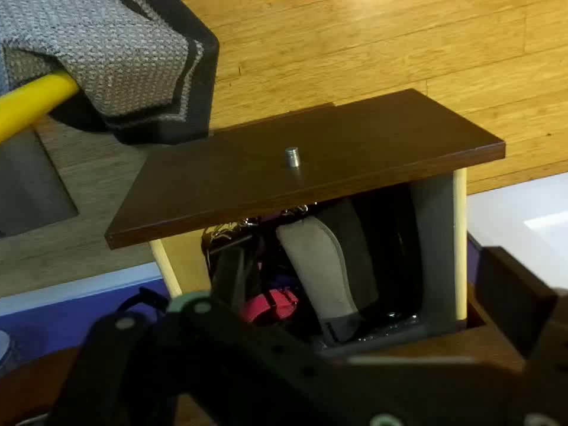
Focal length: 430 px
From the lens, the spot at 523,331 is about 13.0 cm away.
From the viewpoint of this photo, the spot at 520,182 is 131.8 cm away.
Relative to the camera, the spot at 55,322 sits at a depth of 138.6 cm.
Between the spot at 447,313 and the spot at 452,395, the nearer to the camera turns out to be the spot at 452,395.
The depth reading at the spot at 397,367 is 9.5 cm.
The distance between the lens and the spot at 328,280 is 53.5 cm.
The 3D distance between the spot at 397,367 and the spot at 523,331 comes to 5.9 cm.
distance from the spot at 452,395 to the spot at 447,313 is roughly 47.1 cm
